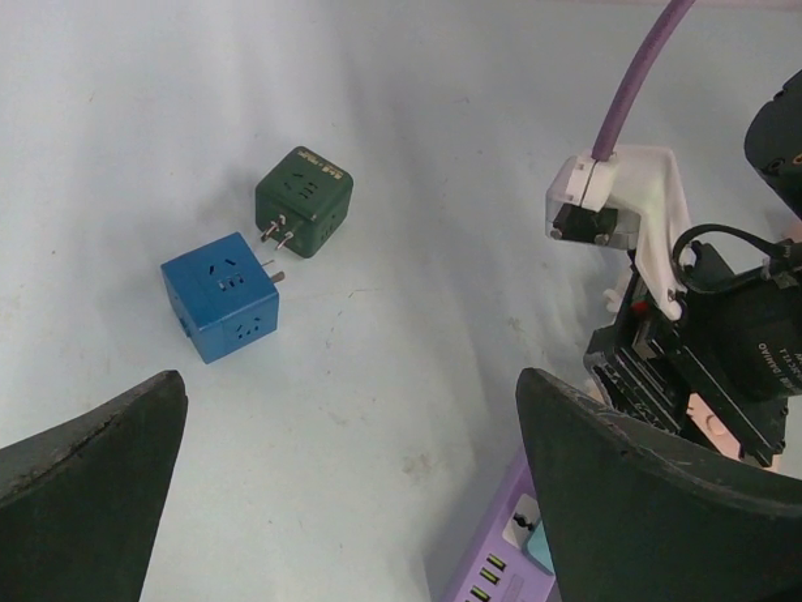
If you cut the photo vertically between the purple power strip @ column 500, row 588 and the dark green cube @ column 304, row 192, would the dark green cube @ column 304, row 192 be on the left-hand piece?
yes

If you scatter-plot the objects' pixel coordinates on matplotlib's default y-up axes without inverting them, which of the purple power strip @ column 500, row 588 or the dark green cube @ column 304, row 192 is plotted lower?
the dark green cube

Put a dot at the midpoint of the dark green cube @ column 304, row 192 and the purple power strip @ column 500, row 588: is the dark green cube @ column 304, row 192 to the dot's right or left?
left

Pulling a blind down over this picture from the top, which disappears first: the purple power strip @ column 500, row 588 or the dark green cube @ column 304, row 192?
the dark green cube

